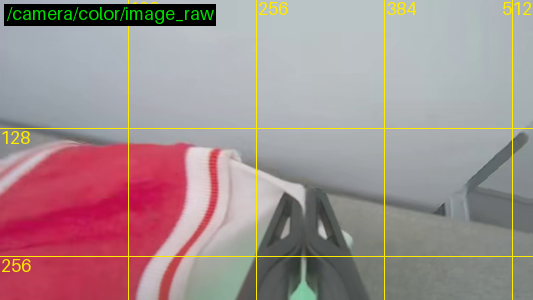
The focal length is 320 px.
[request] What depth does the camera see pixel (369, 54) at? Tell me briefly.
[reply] Looks like 297 mm.
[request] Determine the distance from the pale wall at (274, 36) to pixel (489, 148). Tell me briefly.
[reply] approx 293 mm
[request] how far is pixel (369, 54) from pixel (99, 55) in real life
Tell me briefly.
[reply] About 291 mm, straight-line.
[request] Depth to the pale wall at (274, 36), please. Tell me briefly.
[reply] 303 mm or so.
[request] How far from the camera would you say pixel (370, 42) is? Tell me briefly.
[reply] That's 287 mm.
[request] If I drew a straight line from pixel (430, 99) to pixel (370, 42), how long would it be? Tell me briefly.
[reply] Roughly 97 mm.
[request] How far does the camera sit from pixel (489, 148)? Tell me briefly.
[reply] Depth: 369 mm.
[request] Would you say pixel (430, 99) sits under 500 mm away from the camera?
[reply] Yes
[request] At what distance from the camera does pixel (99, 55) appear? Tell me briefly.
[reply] 371 mm or so.
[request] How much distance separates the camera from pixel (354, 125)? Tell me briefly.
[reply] That's 380 mm.
